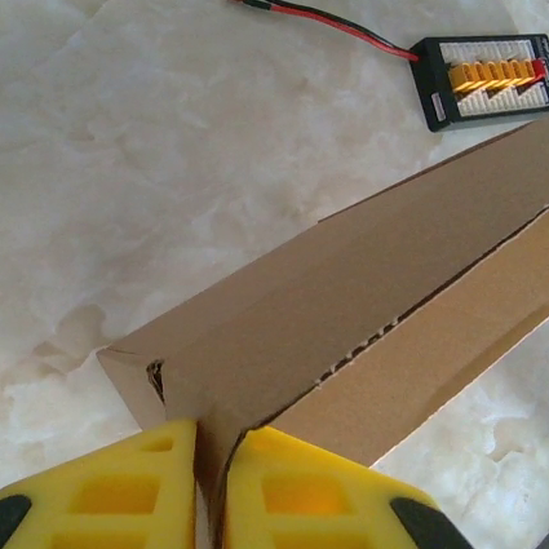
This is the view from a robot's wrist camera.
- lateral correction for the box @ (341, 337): Right
